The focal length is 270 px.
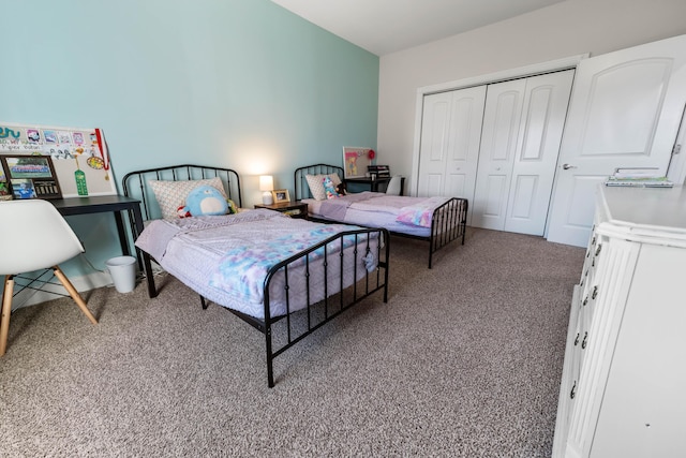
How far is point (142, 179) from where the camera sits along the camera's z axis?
2461mm

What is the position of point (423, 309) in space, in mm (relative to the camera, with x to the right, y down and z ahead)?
(594, 590, 1995)

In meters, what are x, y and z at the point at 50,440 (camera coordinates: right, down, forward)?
(-1.14, 0.83, 1.06)

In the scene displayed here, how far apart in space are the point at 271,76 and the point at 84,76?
1.73 meters

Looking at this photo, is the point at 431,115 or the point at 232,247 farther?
the point at 431,115

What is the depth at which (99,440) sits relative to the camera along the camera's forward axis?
107 centimetres

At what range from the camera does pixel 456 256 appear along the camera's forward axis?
3.00 meters

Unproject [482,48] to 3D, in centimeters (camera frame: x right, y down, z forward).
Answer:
(188, -242, 365)

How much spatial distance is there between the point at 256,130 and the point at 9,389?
9.09 feet

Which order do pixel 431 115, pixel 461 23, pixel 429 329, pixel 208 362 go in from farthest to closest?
pixel 431 115
pixel 461 23
pixel 429 329
pixel 208 362

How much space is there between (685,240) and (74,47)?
3370mm

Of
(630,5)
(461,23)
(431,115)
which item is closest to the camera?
(630,5)

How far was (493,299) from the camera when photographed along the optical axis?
2119mm

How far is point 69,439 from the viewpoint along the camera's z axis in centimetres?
107

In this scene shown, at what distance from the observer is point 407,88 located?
4.46 metres

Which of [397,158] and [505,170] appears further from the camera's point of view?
[397,158]

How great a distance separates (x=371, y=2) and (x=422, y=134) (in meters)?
2.01

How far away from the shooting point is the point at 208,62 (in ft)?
8.85

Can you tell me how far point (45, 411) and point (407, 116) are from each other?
4.96 meters

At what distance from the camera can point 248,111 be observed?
10.1 feet

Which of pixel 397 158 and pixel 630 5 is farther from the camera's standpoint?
pixel 397 158

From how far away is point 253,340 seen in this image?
1.66m

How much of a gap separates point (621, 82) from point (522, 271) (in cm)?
218
